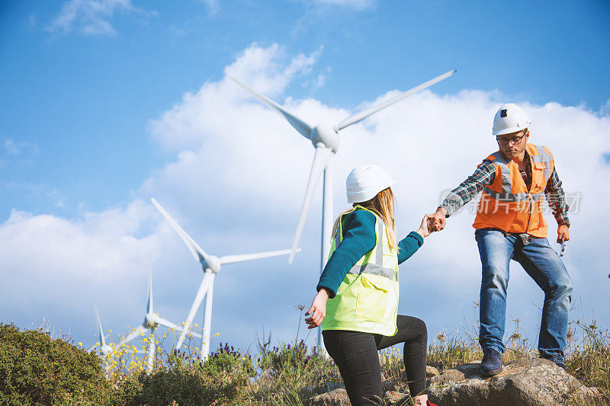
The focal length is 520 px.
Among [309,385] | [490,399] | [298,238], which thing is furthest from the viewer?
[298,238]

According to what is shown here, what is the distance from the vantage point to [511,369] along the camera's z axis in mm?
4777

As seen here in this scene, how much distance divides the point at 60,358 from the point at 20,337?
2.47 feet

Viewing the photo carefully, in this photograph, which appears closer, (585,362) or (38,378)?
(585,362)

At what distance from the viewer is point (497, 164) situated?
17.0ft

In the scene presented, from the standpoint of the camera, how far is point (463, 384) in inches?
186

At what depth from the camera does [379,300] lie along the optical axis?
3.33 metres

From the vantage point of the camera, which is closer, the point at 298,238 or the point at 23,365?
the point at 23,365

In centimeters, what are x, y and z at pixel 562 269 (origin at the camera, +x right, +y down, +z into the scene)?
(255, 66, 514)

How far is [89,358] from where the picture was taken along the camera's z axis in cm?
778

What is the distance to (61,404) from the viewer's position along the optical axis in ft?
22.7

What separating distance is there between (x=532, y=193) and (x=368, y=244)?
2.69 metres

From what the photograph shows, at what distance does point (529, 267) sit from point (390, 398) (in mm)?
1908

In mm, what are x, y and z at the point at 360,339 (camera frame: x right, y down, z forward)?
(345, 852, 3236)

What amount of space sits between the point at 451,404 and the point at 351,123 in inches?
448

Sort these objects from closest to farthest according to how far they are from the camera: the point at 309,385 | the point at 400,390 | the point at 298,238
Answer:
the point at 400,390
the point at 309,385
the point at 298,238

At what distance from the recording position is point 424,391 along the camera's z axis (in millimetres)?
3777

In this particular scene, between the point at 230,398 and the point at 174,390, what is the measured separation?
646mm

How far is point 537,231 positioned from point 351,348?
2898mm

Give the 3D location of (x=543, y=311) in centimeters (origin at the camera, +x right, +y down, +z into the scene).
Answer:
(238, 108, 518)

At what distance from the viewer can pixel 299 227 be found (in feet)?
42.3

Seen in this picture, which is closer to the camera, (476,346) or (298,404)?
(298,404)

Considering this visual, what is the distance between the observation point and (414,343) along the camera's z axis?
12.5ft
